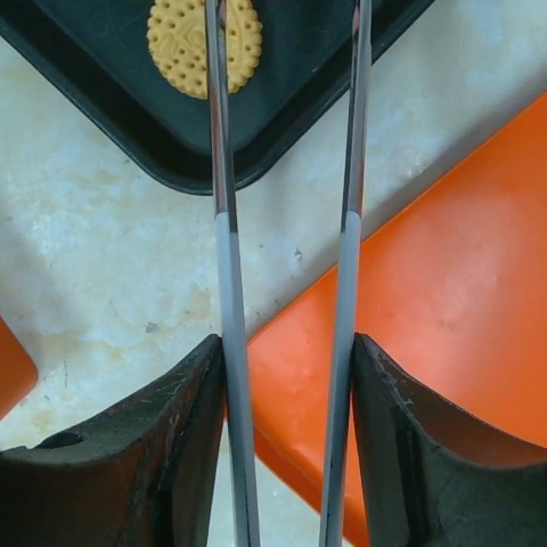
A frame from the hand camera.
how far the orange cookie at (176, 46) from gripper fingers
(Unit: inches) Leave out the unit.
5.5
